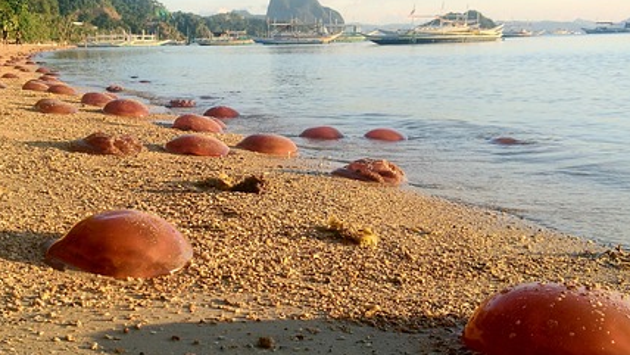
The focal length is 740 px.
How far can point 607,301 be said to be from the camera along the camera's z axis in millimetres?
3466

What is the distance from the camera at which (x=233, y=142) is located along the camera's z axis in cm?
1197

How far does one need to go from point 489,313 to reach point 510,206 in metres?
4.66

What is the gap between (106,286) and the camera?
3.91 metres

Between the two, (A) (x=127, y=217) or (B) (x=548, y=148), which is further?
(B) (x=548, y=148)

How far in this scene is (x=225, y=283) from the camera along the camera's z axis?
424 cm

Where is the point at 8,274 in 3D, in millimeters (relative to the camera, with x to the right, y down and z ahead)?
(-1653, 522, 3901)

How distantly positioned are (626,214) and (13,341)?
650 centimetres

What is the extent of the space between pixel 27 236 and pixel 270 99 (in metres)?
20.3

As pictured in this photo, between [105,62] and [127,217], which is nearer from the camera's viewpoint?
[127,217]

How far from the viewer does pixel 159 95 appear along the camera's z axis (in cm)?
2558

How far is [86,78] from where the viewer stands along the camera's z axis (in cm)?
3331

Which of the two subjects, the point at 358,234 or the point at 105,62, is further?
the point at 105,62

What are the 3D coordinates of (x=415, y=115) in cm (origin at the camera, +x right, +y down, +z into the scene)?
(253, -155, 1903)

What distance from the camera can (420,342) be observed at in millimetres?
3654

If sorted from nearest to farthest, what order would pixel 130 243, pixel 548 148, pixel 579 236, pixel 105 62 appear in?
pixel 130 243
pixel 579 236
pixel 548 148
pixel 105 62

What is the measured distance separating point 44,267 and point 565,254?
3.96 meters

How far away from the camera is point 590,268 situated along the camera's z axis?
554 centimetres

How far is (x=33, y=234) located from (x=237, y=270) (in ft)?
4.45

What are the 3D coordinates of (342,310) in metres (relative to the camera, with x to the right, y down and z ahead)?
(0.15, 0.71, 4.00)

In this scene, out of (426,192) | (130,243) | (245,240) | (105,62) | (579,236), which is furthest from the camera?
(105,62)

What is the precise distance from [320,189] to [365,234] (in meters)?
2.28

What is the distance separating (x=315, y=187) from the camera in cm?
781
